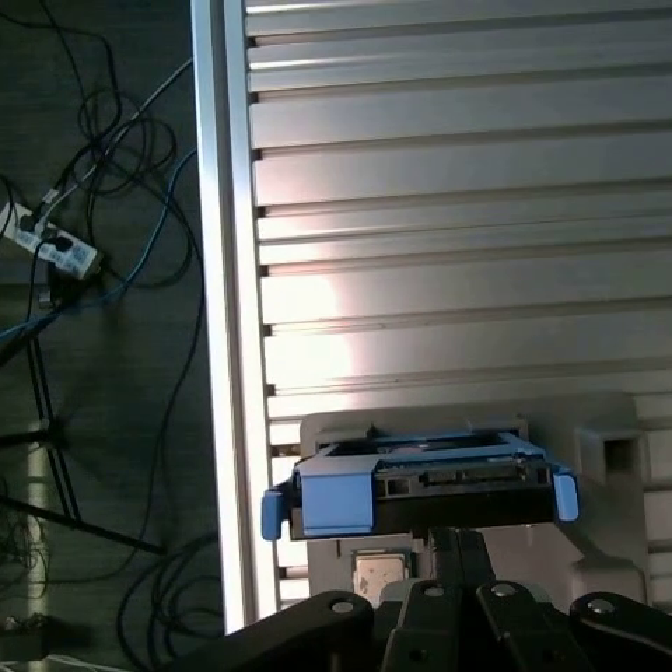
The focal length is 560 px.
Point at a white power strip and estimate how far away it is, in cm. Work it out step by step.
Pixel: (79, 259)
Edge pixels: (0, 214), (96, 270)
Apparent size = sqrt((96 - 0)^2 + (270 - 214)^2) = 111 px
Actual size: about 23.8 cm
Distance = focal length * actual size / apparent size = 560 * 23.8 / 111 = 120.1 cm
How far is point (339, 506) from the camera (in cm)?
20.4
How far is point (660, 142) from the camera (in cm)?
37.2
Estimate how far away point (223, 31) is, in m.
0.378
